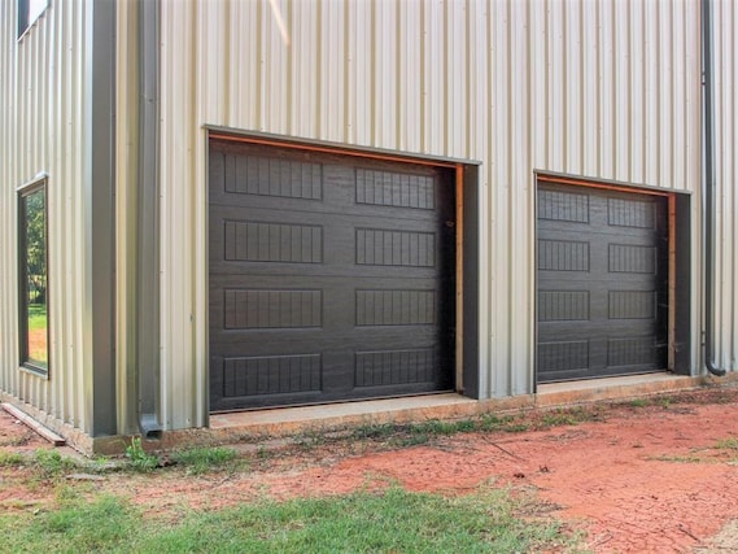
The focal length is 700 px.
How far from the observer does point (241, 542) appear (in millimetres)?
3509

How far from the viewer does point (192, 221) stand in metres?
5.74

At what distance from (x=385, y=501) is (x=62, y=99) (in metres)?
4.45

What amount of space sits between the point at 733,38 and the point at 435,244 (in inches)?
232

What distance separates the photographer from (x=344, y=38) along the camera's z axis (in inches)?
262

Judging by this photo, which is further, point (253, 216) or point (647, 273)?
point (647, 273)

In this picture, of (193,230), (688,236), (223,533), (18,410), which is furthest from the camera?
(688,236)

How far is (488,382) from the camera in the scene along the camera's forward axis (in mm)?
7447

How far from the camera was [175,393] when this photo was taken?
18.5ft

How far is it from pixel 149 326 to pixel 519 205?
420 cm

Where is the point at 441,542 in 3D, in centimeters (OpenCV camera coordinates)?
(37, 134, 353)

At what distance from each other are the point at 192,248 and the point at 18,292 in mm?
2692

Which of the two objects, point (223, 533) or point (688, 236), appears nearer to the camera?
point (223, 533)

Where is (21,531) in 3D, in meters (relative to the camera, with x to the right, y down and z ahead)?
(-1.84, 1.35, 3.74)

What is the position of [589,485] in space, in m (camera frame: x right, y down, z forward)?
(1.48, 1.41, 4.72)

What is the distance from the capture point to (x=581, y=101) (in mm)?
8331

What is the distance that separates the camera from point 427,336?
757 cm

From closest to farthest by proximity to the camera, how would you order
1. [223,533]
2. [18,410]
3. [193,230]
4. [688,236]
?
[223,533] < [193,230] < [18,410] < [688,236]

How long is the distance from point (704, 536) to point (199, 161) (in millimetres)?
4450

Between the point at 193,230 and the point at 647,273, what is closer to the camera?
the point at 193,230

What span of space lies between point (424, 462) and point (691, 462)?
2.02 metres

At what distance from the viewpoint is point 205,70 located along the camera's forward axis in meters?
5.86

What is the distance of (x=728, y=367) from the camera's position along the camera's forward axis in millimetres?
9818
